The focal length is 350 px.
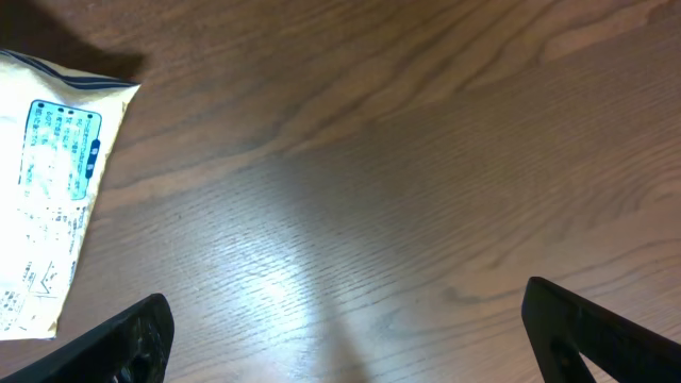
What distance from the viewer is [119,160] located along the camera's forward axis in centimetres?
24.6

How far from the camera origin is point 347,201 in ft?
0.95

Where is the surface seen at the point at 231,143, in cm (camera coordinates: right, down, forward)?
(-7.9, -3.5, 25.6)

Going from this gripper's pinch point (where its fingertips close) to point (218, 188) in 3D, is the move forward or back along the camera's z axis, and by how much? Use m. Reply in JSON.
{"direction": "forward", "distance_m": 0.171}

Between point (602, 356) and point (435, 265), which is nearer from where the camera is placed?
point (602, 356)

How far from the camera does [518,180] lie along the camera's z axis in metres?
0.31

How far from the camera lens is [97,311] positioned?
0.915 ft

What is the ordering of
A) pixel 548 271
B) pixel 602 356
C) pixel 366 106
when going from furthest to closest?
pixel 548 271 → pixel 366 106 → pixel 602 356

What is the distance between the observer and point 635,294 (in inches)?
15.34

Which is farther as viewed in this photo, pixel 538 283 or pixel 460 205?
pixel 460 205

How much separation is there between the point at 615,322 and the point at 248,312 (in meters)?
0.28

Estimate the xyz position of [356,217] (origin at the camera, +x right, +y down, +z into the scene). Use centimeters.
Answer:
(1.7, 2.3, 29.5)

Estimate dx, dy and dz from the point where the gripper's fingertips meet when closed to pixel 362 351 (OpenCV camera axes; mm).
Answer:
(25, 126, 248)

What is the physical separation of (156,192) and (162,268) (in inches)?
2.57

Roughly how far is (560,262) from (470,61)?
23.1cm

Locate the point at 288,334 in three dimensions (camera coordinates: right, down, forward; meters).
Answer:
(-0.045, 0.135, 0.320)

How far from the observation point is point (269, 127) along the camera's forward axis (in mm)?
258

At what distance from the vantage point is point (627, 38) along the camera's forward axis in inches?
11.34

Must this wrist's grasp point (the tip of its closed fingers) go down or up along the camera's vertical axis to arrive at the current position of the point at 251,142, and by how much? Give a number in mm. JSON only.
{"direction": "up", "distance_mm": 71}

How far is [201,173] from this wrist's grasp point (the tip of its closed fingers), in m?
0.20

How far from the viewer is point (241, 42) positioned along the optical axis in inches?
9.30

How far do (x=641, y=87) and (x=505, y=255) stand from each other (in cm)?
19.1

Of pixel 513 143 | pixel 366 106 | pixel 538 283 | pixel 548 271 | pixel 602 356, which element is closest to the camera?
pixel 602 356

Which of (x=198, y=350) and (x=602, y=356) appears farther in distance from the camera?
(x=198, y=350)

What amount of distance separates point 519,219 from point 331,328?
207 mm

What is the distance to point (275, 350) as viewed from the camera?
323mm

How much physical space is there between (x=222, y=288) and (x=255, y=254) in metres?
0.04
